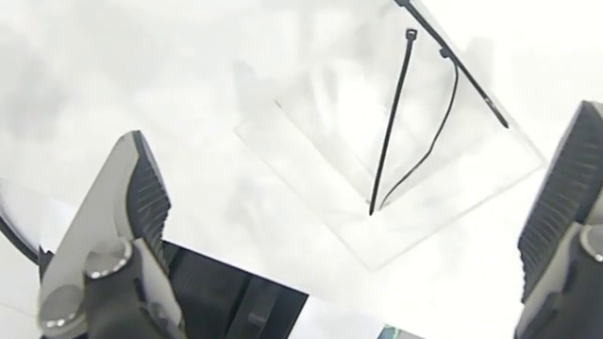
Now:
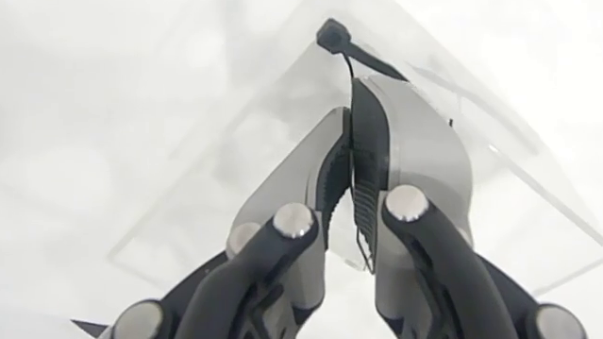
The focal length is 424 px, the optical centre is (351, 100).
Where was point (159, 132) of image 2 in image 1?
[258, 81]
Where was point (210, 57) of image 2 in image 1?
[307, 32]
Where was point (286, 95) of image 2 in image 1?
[350, 65]
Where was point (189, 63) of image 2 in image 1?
[292, 34]
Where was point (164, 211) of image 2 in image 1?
[243, 144]
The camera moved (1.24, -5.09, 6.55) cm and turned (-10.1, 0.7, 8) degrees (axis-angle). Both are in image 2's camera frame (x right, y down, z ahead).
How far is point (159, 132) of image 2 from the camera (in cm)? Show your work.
Same point in image 1: (258, 81)
Lens distortion: small
Corrected for the turn = (258, 81) rotated by (10.1, -0.7, -8) degrees = (243, 19)
Shift in y = 19 - 132 = -113 px
Pixels from centre = 19 - 100 = -81 px
Depth = (focal length * move down - pixels from centre * move ahead) / shift = (424 * (-5.09) - (-81) * 6.55) / (-113) = (-2158.16 - (-530.55)) / (-113) = -1627.61 / (-113) = 14.4 cm
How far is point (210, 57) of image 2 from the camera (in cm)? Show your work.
Same point in image 1: (307, 32)
Lens distortion: small
Corrected for the turn = (307, 32) rotated by (10.1, -0.7, -8) degrees = (285, -40)
Shift in y = -40 - 57 = -97 px
Pixels from centre = -40 - 100 = -140 px
Depth = (focal length * move down - pixels from centre * move ahead) / shift = (424 * (-5.09) - (-140) * 6.55) / (-97) = (-2158.16 - (-917)) / (-97) = -1241.16 / (-97) = 12.8 cm
